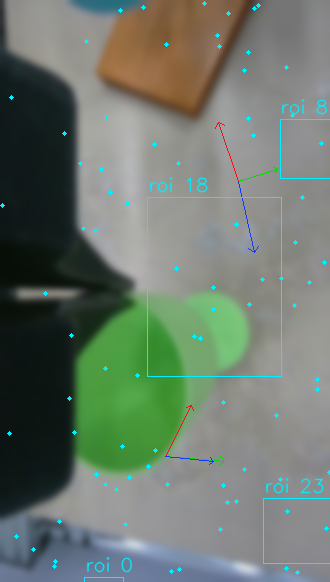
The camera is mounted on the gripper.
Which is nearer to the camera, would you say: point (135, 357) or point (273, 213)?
point (135, 357)
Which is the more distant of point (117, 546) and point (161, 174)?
point (117, 546)
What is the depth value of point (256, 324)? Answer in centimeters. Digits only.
30.5
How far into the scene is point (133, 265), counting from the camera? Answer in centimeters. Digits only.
33.6
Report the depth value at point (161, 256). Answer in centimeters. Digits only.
32.7
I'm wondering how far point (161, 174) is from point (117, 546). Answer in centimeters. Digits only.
46.3
